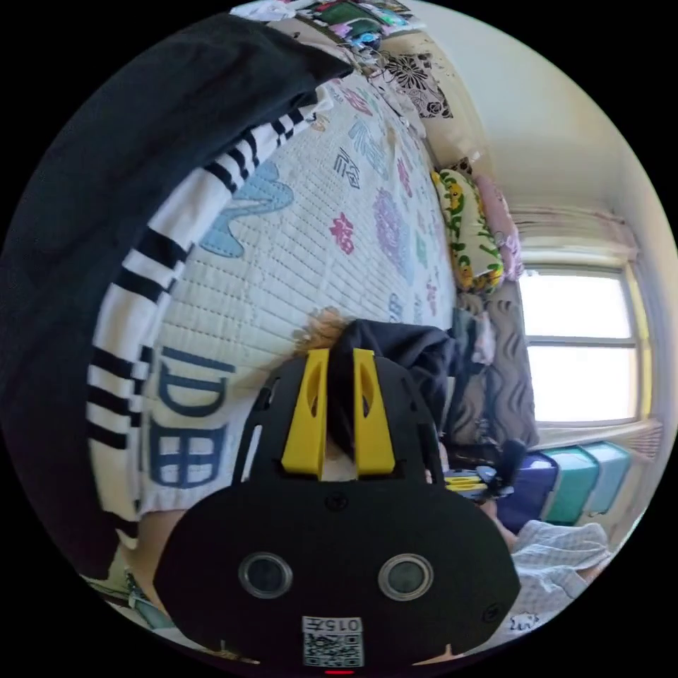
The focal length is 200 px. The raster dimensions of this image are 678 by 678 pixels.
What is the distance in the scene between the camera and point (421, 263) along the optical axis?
44.8cm

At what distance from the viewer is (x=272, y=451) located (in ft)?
0.211

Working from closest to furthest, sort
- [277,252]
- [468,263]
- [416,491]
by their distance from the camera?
[416,491] < [277,252] < [468,263]

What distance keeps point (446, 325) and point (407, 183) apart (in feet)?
1.801

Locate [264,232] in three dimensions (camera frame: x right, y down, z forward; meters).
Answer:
(-0.059, -0.085, 0.129)

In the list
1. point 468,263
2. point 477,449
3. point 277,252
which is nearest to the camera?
point 277,252

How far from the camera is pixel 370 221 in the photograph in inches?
9.94

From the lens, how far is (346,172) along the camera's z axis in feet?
0.670

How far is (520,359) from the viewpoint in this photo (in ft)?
3.136

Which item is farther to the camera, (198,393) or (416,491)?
(198,393)

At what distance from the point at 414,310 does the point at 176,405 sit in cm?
40.2

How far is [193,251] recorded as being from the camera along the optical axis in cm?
9.0

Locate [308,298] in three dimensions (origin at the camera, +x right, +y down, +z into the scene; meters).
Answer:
(-0.030, -0.041, 0.169)

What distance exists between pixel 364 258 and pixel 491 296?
1.468m

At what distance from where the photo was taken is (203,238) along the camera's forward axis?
9.5 centimetres

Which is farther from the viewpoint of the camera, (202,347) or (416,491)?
(202,347)

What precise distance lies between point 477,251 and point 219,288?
1.353 meters

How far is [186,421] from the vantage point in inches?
3.27

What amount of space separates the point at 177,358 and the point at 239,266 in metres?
0.070

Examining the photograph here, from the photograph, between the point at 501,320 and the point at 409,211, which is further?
the point at 501,320

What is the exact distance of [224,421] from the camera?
0.103 meters

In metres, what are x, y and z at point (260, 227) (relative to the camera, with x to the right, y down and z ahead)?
(-0.061, -0.088, 0.126)

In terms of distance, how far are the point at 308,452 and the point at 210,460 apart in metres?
0.079
